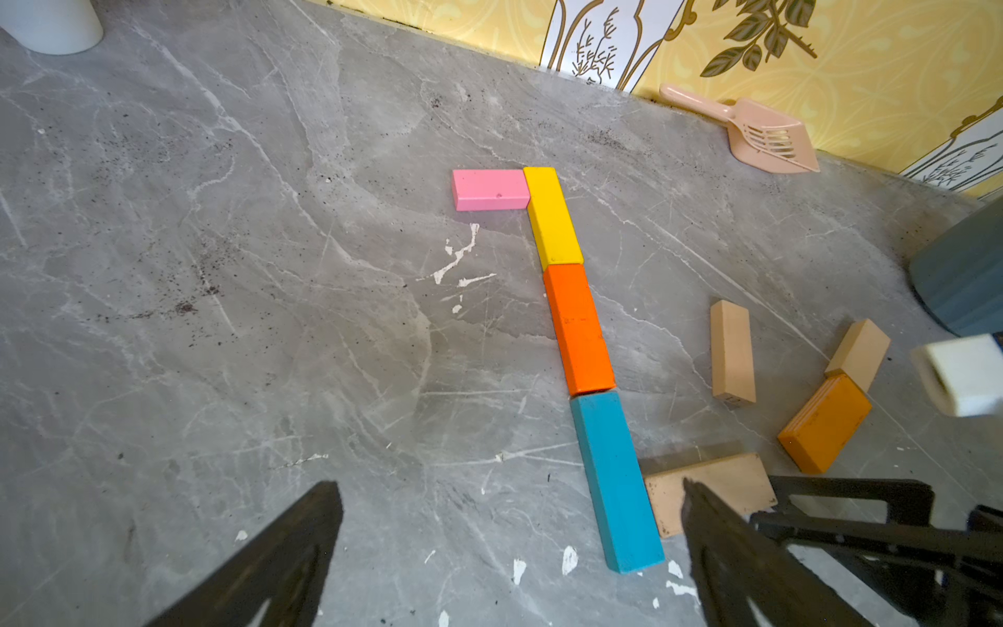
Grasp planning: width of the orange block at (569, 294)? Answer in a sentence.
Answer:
From the image, the width of the orange block at (569, 294) is estimated at 32 millimetres.
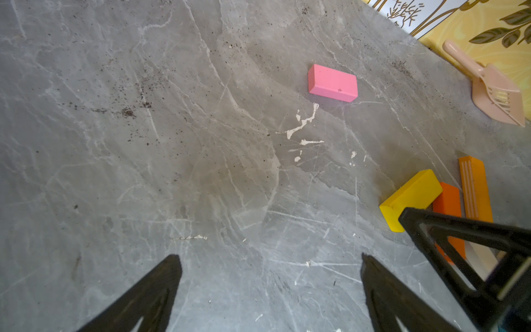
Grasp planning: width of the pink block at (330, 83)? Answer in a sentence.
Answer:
From the image, the width of the pink block at (330, 83) is estimated at 32 millimetres.
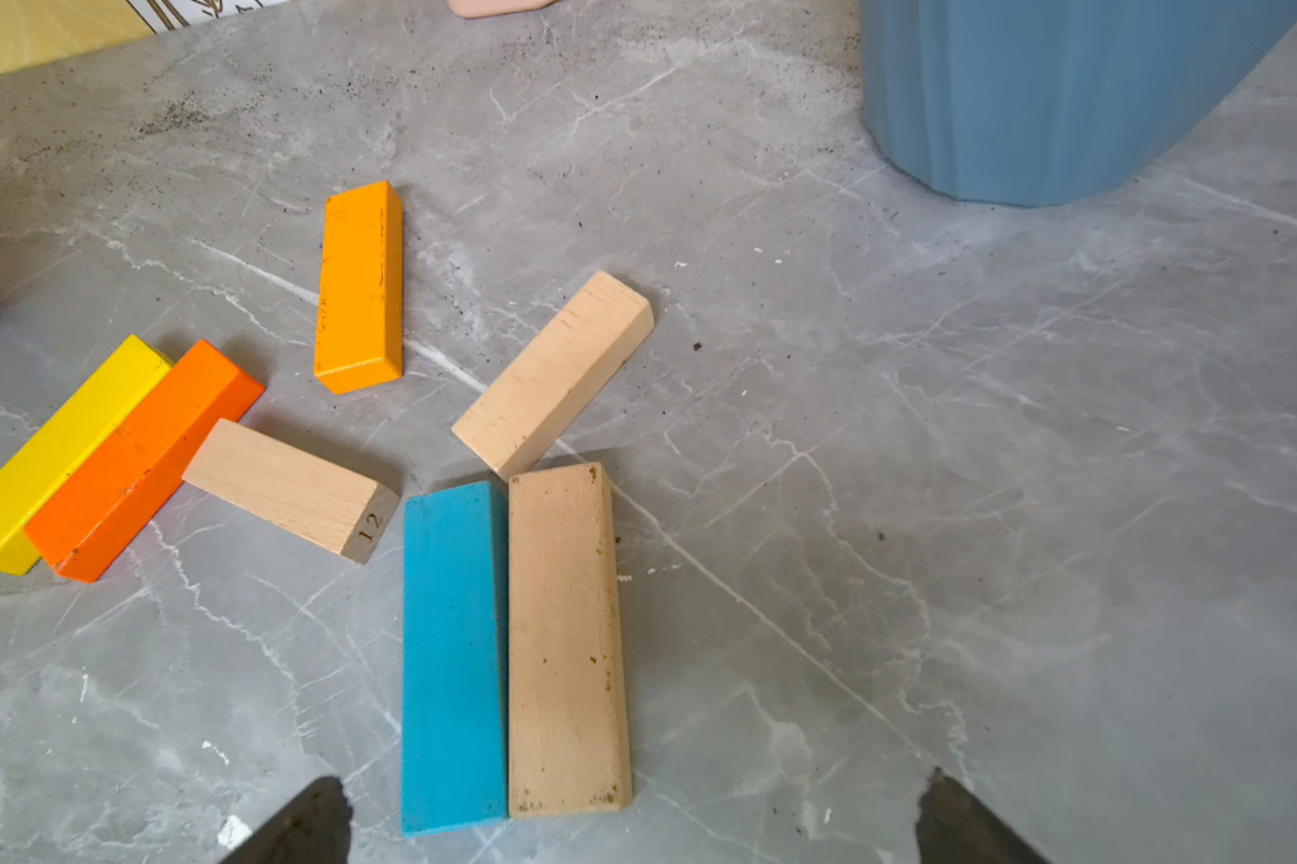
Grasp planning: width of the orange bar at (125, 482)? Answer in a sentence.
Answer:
From the image, the width of the orange bar at (125, 482) is estimated at 31 millimetres.
